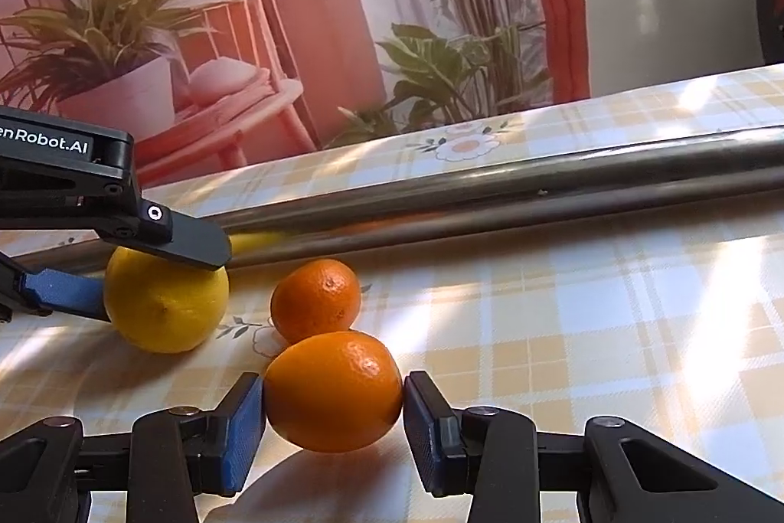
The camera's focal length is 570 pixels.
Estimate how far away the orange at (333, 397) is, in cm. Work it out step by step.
True size ≈ 3.0 cm
Edge pixels: (326, 333), (339, 452)
Size in the image = √((339 − 326)² + (452 − 333)²) = 120 px
Depth = focal length × true size / size in the image = 570 × 3.0 / 120 = 14.2 cm
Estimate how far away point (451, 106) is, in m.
0.801
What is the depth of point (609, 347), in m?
0.172
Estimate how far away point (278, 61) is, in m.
0.690
